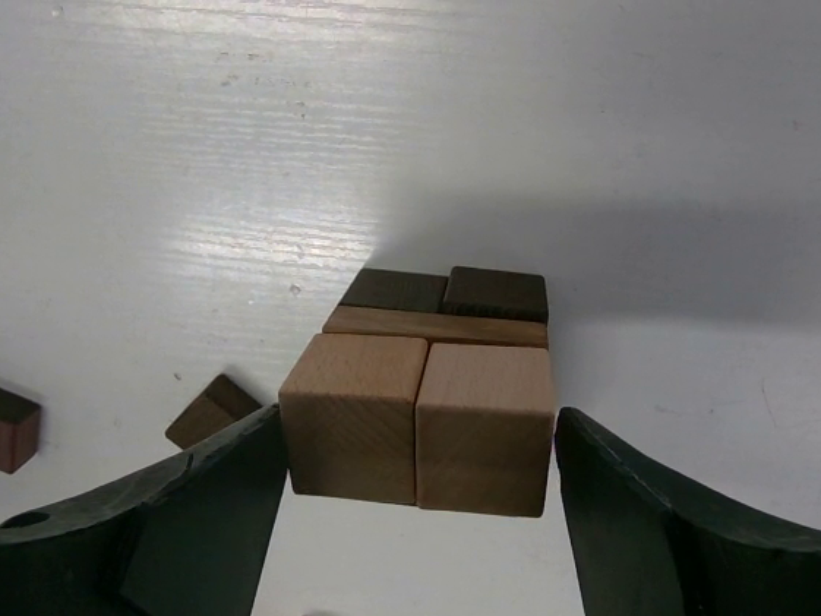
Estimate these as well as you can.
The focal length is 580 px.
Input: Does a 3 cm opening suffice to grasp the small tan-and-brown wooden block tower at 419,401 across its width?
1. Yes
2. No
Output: 2
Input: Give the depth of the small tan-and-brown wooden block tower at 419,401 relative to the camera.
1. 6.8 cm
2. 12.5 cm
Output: 2
